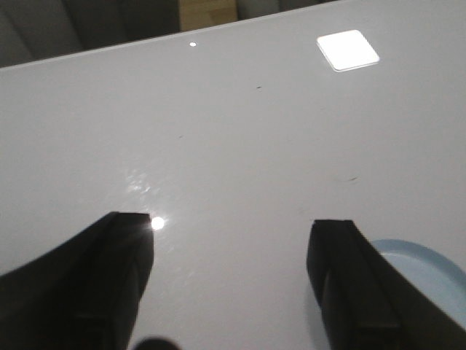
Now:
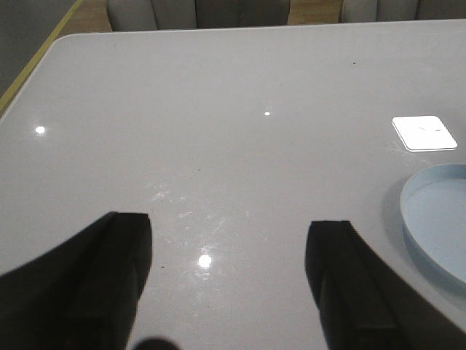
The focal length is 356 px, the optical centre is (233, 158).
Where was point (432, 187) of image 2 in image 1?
hidden
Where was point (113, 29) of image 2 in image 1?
out of view
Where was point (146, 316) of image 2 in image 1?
out of view
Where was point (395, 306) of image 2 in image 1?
on the gripper
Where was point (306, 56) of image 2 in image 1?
[210, 87]
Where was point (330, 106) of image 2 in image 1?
[242, 166]
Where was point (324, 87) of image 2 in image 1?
[233, 135]
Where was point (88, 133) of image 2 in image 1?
out of view
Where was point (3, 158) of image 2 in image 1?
out of view
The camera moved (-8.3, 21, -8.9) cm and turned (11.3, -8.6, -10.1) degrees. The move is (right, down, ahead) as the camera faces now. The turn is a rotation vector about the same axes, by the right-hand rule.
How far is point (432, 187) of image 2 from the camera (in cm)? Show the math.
In image 1: hidden, so can't triangulate
Depth ≈ 46.2 cm
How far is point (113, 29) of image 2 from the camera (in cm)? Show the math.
In image 1: out of view, so can't triangulate
Depth ≈ 95.0 cm
